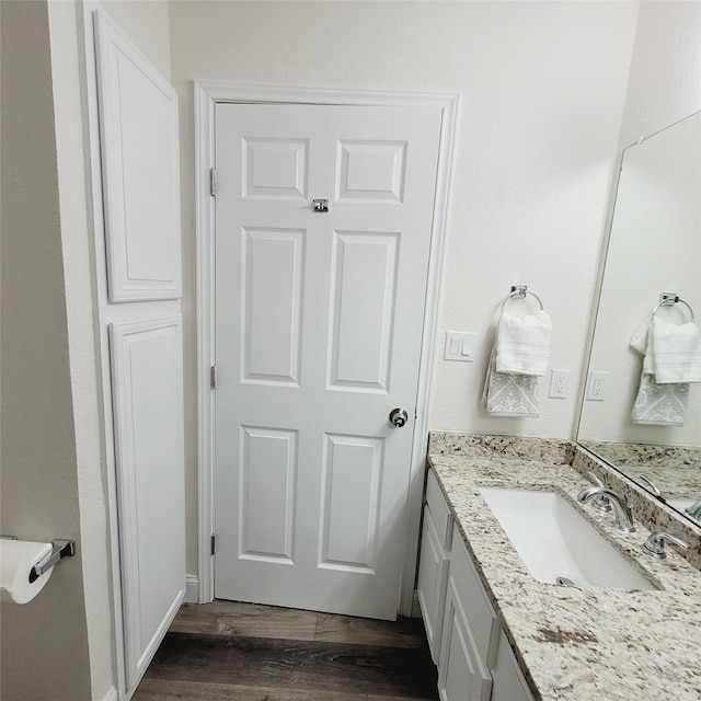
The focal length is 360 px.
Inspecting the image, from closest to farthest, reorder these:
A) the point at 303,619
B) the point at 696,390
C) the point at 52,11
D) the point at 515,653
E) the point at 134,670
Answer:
the point at 515,653 → the point at 52,11 → the point at 696,390 → the point at 134,670 → the point at 303,619

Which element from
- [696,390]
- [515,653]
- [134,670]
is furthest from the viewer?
[134,670]

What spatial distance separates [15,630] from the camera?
40.5 inches

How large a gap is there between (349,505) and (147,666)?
3.07 feet

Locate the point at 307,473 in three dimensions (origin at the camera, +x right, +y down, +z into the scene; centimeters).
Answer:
(-18, 52, 152)

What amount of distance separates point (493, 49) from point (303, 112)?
0.70 m

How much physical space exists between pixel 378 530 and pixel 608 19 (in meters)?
2.08

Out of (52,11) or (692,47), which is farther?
(692,47)

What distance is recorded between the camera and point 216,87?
1.29 metres

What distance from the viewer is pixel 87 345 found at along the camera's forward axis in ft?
3.11

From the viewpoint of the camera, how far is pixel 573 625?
0.69m

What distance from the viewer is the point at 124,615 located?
116 cm

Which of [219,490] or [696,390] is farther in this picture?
[219,490]

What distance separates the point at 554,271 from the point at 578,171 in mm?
363

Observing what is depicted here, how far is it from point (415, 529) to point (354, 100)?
5.58ft

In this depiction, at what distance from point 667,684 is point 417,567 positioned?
108 cm

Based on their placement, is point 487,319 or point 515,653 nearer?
point 515,653

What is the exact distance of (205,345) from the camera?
1445 millimetres

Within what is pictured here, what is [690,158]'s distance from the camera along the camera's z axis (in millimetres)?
1018

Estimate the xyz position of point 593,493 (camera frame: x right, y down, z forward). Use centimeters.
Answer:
(70, 41, 104)

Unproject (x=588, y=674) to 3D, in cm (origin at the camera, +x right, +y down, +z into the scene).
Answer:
(40, 54, 60)

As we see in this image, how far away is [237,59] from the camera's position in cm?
129

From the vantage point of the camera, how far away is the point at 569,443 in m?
1.46
